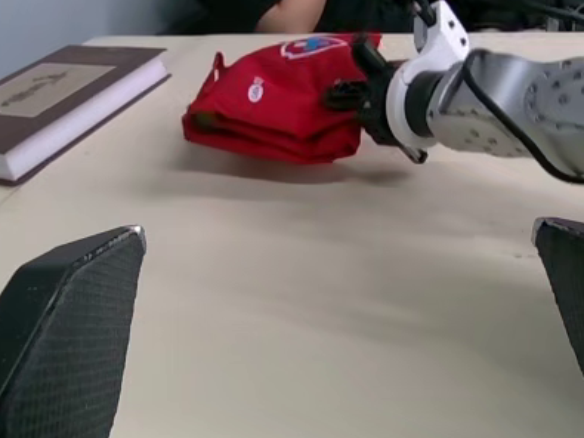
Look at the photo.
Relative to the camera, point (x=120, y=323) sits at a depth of 91 mm.
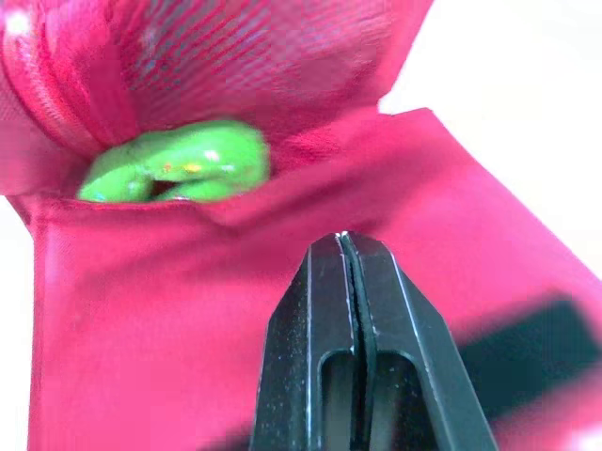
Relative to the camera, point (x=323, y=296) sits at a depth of 66 mm.
